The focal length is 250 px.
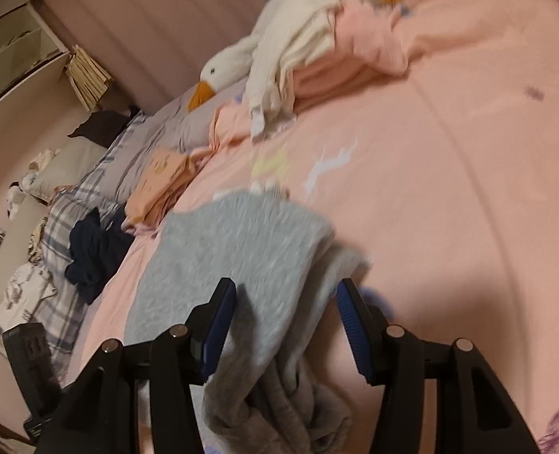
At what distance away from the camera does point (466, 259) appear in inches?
4.53

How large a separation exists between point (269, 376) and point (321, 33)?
1.110 ft

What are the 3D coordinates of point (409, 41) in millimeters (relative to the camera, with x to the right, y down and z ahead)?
(189, -274, 246)

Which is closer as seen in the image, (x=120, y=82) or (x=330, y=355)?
(x=330, y=355)

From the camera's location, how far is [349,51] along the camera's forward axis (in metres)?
0.241

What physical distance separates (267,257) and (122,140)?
3.846ft

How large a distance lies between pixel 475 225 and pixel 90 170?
1286 mm

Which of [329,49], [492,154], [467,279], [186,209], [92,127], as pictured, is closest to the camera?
[467,279]

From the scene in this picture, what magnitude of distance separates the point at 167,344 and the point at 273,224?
105 mm

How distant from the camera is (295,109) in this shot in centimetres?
37.1

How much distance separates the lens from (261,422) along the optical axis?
97 mm

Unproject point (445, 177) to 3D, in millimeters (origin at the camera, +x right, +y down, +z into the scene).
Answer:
(126, -38, 154)

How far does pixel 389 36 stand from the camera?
212 mm

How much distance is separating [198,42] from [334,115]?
1131 millimetres

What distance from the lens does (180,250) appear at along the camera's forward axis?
22.4 centimetres

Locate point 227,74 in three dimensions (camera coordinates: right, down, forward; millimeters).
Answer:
(-165, -472, 642)

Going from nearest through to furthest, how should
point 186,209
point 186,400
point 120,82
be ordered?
point 186,400, point 186,209, point 120,82

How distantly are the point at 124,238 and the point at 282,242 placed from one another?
0.533 m

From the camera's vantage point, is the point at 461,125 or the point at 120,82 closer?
the point at 461,125

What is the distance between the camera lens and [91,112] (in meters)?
1.119

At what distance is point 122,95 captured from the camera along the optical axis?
1167 mm

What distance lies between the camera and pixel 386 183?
0.616ft

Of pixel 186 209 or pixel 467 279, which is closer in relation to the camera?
pixel 467 279
